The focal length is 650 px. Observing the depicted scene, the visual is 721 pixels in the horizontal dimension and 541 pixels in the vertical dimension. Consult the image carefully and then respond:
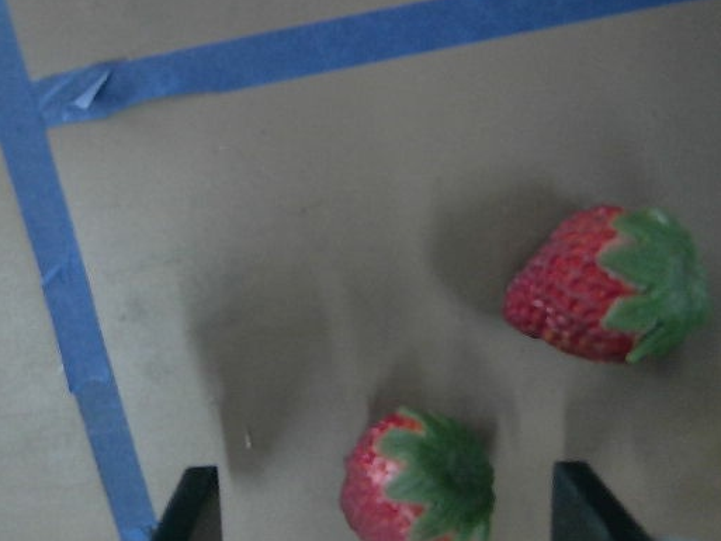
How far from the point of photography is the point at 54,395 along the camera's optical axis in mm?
150

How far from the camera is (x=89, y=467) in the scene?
0.156 m

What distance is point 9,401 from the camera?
0.491 ft

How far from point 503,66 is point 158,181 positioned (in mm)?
78

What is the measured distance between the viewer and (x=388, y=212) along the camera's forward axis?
145mm

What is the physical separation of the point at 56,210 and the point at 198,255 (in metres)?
0.032

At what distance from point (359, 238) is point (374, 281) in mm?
11

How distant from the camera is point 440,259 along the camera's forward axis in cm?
14.9

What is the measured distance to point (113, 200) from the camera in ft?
0.458

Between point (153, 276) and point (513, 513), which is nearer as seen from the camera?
point (153, 276)

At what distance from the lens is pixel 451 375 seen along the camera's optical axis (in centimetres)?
15.6

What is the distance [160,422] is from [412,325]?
2.51 inches

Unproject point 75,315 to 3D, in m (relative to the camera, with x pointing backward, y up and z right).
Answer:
(-0.146, -0.010, -0.065)

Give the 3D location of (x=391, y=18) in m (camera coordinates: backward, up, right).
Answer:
(-0.134, 0.052, 0.006)

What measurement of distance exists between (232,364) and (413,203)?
0.056 m

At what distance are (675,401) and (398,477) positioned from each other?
0.075m

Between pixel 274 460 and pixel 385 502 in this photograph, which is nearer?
pixel 385 502

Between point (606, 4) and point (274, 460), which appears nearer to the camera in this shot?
point (606, 4)

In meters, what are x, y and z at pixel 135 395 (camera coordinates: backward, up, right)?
(-0.152, -0.029, -0.053)

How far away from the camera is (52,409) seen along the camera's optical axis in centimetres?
15.1

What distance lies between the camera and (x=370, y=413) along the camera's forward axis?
0.157m
